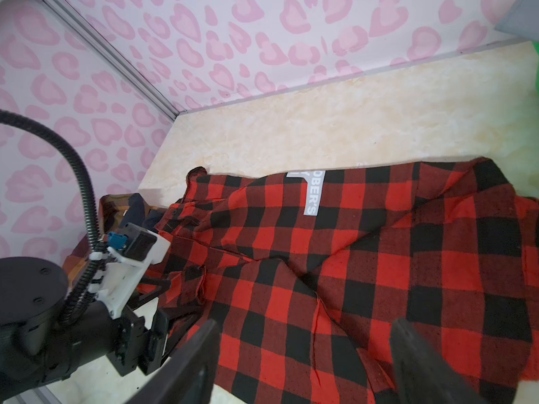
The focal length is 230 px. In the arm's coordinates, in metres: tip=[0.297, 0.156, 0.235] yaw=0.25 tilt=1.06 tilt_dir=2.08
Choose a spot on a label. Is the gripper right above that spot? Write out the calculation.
Label: pixel (314, 177)
Where the gripper would land: (377, 340)
Gap right in the image ≈ -0.063 m
Gap up in the image ≈ 0.227 m
Image right, in the arm's axes = (cos(yaw), sin(yaw)) = (cos(0.25), sin(0.25)) = (0.969, 0.247)
Image up, in the arm's axes = (-sin(yaw), cos(yaw)) = (-0.247, 0.969)
Move = gap right · image right + gap up · image up = -0.063 · (0.969, 0.247) + 0.227 · (-0.247, 0.969) = (-0.117, 0.204) m
Goal = tip + move = (0.297, 0.156) + (-0.117, 0.204) = (0.180, 0.360) m
Length of the move = √((-0.117)² + 0.204²) = 0.235 m
Lined up (within 0.02 m)? 0.235 ≥ 0.02, so no
